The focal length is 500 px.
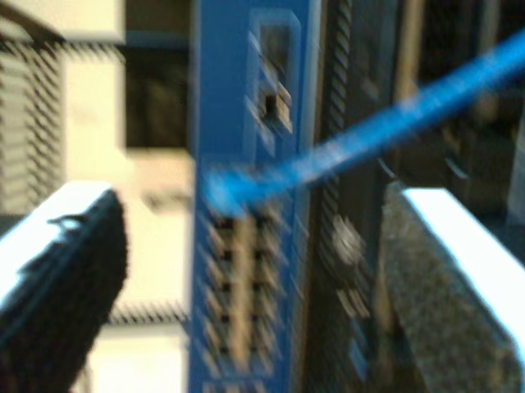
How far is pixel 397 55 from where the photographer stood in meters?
0.185

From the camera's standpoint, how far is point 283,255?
20.5cm

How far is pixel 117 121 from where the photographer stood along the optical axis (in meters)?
2.579

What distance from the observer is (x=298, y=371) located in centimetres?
21.4

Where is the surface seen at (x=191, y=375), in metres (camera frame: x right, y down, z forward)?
(-0.033, 0.077, 0.215)

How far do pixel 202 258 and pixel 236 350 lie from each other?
4.4cm

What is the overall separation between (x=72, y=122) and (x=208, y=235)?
2.570 m

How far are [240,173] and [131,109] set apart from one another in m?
2.368

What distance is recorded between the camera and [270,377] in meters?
0.217

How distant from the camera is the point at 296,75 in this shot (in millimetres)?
191

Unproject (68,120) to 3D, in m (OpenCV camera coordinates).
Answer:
(-1.011, -0.375, 2.543)

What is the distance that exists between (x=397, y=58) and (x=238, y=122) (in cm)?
6.4

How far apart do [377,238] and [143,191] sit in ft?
8.909

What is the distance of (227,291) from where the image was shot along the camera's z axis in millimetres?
207

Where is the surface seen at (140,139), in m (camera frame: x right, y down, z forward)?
(-0.628, -0.272, 2.457)

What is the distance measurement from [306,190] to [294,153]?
0.050 feet

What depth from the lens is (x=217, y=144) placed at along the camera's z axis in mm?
193

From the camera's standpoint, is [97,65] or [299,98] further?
[97,65]

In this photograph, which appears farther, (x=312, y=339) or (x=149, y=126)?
(x=149, y=126)

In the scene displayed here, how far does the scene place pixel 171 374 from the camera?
2112mm
